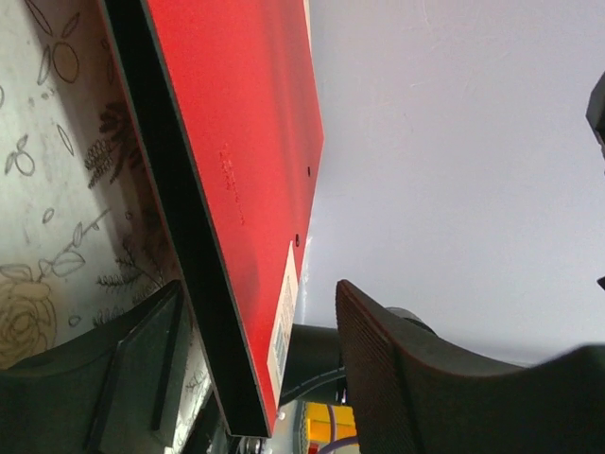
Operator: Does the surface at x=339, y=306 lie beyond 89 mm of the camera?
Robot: yes
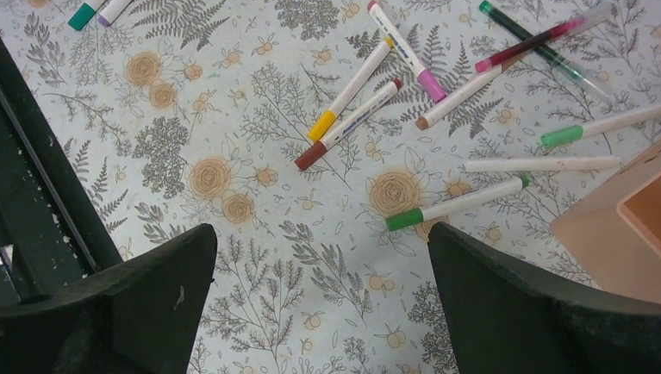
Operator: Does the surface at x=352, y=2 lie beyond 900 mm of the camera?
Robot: no
